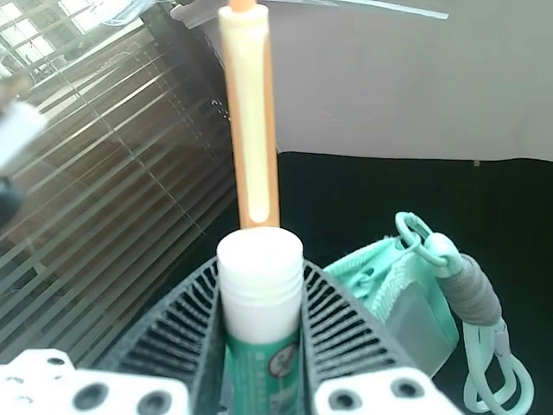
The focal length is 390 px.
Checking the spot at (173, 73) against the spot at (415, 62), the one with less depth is the spot at (415, 62).
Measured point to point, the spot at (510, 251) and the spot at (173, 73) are 48.2 cm apart.
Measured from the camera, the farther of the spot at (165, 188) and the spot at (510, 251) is the spot at (165, 188).
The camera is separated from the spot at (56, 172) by 48.9 cm.
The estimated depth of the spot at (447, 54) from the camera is 36.3 cm.
